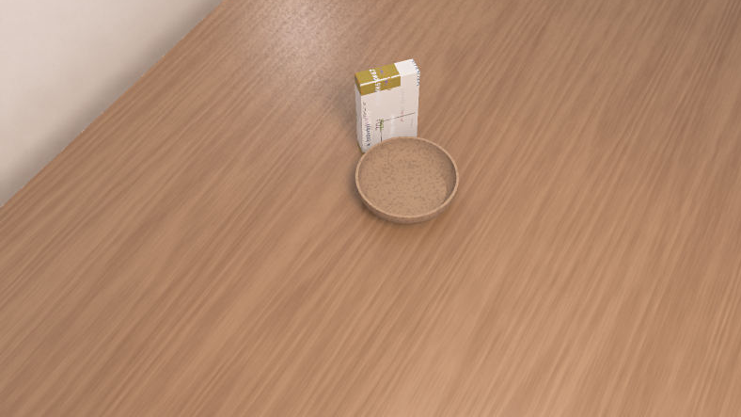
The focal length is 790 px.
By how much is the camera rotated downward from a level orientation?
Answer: 54 degrees
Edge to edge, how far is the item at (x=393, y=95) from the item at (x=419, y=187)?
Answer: 0.4cm
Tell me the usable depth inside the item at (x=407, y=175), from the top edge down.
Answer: 2.8cm
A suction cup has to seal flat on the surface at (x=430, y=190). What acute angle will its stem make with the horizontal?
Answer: 90 degrees
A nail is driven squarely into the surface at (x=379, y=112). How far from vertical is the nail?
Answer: 90 degrees
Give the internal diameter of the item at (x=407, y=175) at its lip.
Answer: 11.9cm
